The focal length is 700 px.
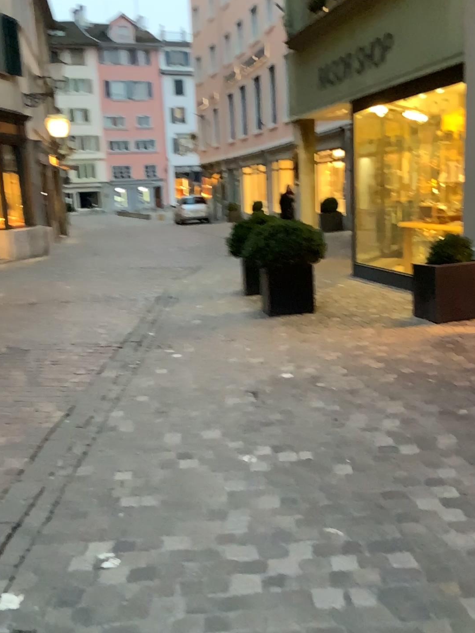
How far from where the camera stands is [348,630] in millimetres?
2014

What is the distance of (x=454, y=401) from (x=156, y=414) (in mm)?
1741

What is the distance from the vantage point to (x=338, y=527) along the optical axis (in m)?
2.63

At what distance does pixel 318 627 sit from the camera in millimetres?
2037

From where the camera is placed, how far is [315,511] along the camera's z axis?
9.14ft

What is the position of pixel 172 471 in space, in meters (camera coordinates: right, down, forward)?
(-0.31, 0.73, 3.29)

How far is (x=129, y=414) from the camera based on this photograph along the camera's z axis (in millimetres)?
4198

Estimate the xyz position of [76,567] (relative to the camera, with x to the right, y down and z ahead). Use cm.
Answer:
(-57, 89, 247)

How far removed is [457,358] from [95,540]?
3136 mm

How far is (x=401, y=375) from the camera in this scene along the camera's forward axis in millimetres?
4662

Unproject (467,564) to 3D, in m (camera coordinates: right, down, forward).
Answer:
(0.77, 0.83, 2.33)

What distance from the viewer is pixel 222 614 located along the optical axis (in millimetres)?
2133

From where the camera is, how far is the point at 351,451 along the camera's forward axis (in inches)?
134

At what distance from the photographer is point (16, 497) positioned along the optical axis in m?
3.09
